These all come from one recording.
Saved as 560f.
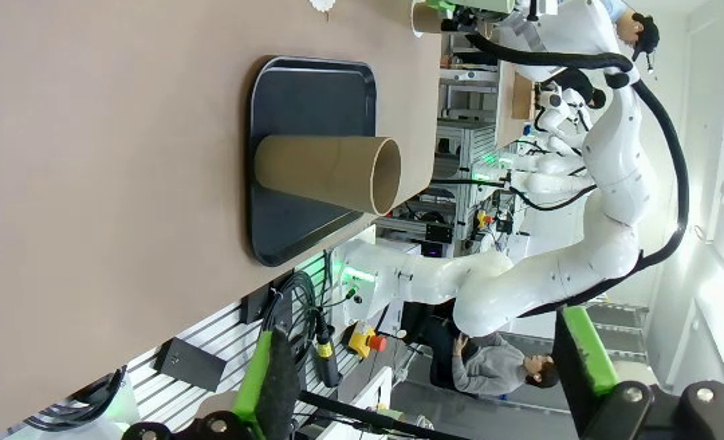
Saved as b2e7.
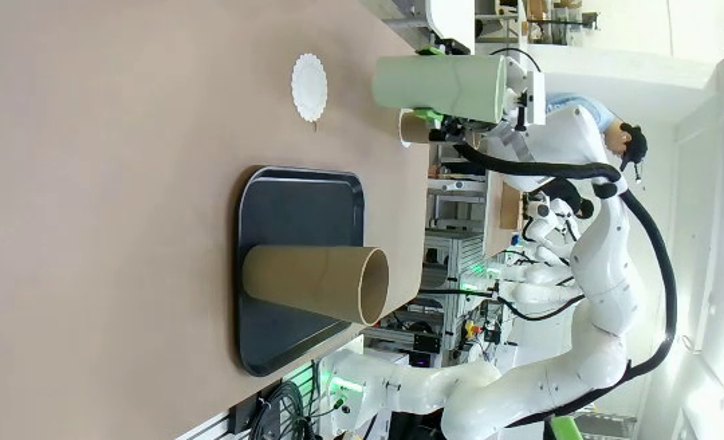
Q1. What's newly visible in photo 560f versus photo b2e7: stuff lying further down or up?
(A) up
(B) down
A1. B

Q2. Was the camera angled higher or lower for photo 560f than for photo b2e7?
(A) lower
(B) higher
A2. A

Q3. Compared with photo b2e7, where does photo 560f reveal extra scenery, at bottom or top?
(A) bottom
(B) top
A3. A

